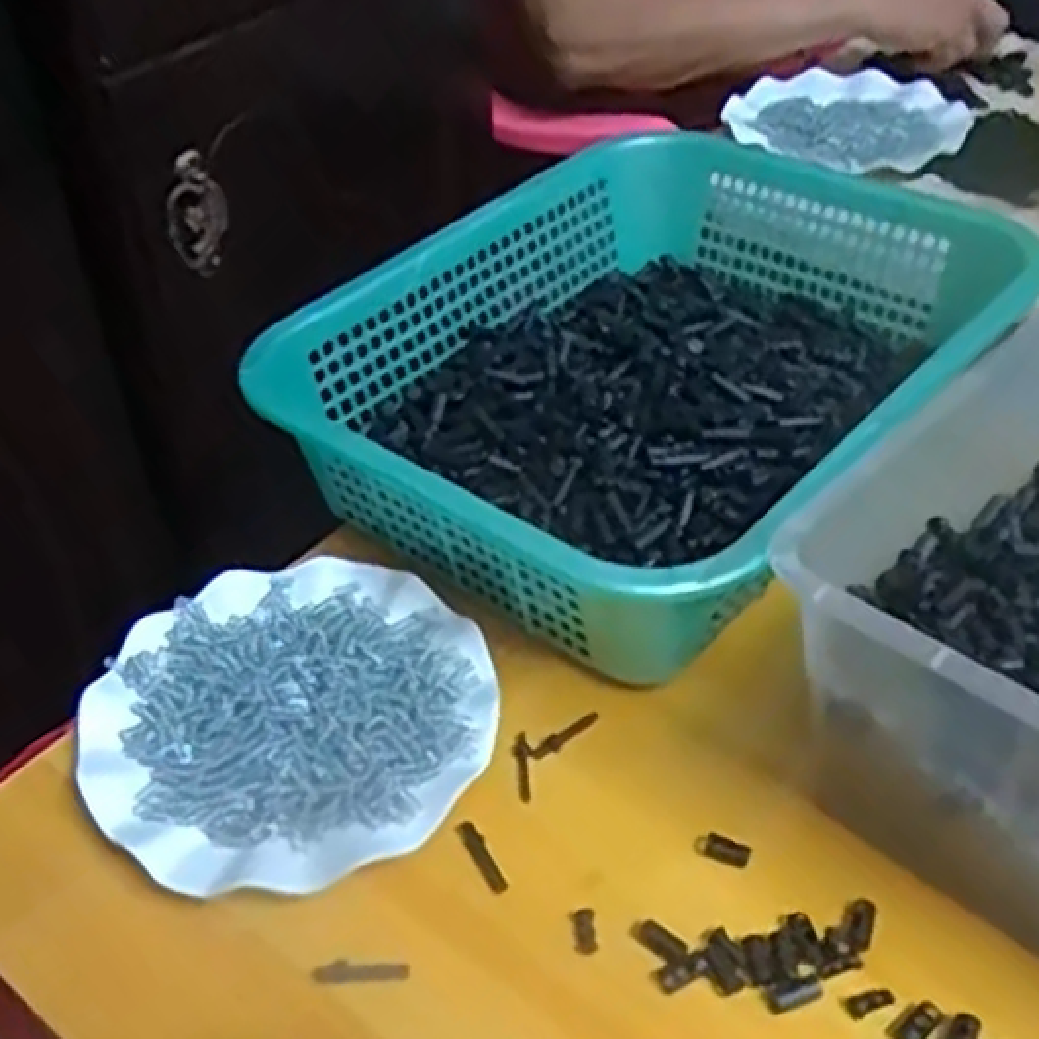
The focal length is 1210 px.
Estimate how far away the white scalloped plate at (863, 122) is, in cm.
98.4
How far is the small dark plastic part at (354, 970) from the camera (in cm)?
46.5
